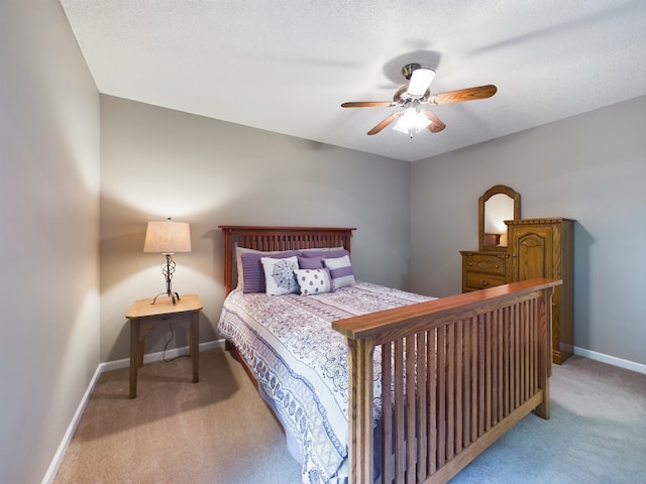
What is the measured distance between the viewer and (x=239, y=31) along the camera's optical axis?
176cm

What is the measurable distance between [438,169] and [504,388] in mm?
3411

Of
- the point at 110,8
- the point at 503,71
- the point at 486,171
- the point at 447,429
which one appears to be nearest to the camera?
the point at 447,429

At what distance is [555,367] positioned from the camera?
2.68 metres

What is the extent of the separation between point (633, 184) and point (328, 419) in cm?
349

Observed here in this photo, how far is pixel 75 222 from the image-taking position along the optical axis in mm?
1852

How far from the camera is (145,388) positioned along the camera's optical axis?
2250 mm

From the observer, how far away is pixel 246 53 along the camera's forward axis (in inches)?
77.6

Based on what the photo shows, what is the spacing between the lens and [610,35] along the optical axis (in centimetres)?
178

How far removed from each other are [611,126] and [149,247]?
4455 millimetres

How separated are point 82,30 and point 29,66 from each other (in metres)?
0.80

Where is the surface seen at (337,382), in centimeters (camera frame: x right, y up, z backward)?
(6, -61, -120)

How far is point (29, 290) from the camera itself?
4.05 ft

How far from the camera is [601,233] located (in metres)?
2.82

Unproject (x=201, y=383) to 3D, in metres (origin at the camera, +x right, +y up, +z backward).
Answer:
(-1.02, -1.19, -2.33)

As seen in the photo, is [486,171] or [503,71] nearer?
[503,71]

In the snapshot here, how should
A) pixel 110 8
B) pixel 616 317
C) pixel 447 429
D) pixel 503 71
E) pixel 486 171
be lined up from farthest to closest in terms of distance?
pixel 486 171, pixel 616 317, pixel 503 71, pixel 110 8, pixel 447 429

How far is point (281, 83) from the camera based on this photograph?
2336 mm

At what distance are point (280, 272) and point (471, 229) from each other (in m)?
2.83

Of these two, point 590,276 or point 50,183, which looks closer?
point 50,183

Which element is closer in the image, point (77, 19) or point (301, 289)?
point (77, 19)

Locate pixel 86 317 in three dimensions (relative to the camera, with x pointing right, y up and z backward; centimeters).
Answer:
(-181, -57, -213)

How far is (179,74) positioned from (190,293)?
6.61 feet
